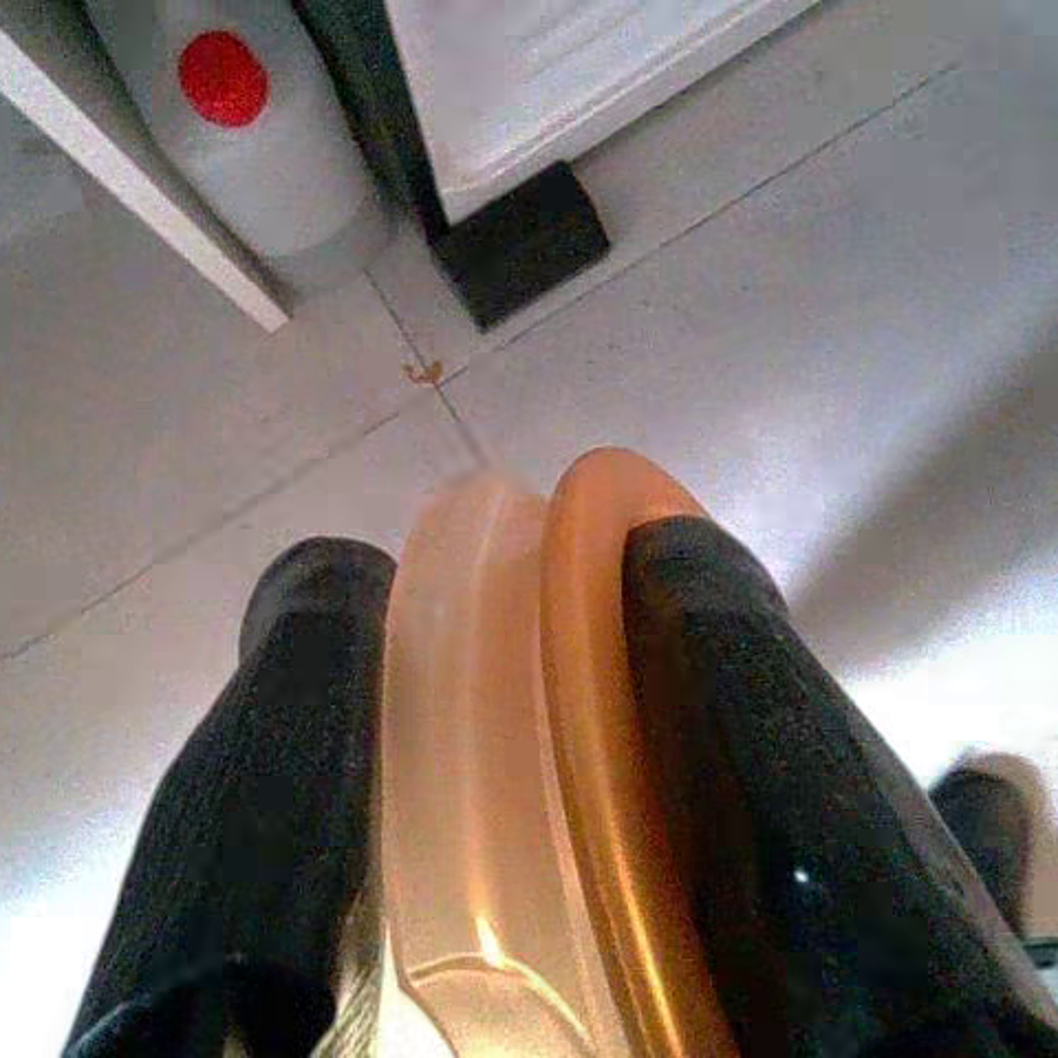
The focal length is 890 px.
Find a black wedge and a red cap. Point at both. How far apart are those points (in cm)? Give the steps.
Black wedge: pixel (519, 241), depth ≈ 61.9 cm
Red cap: pixel (225, 87), depth ≈ 43.3 cm
Difference in the image plane ≈ 16.0 cm
Depth difference = 61.9 - 43.3 = 18.6 cm
Total distance = √(difference in the image plane² + depth difference²) = √(16.0² + 18.6²) = 24.5 cm
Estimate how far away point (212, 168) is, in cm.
45.6
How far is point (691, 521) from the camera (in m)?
0.09
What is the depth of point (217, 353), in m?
0.64
